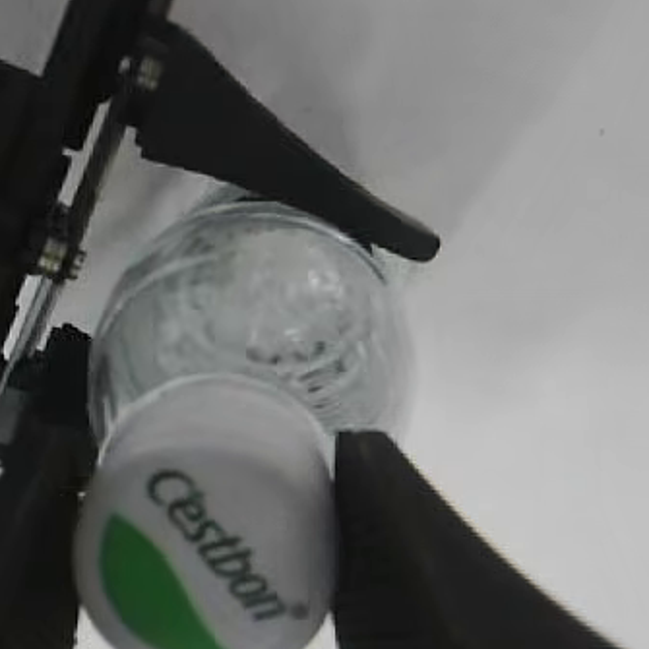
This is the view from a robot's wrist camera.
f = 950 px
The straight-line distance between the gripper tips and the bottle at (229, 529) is 1.8 cm.
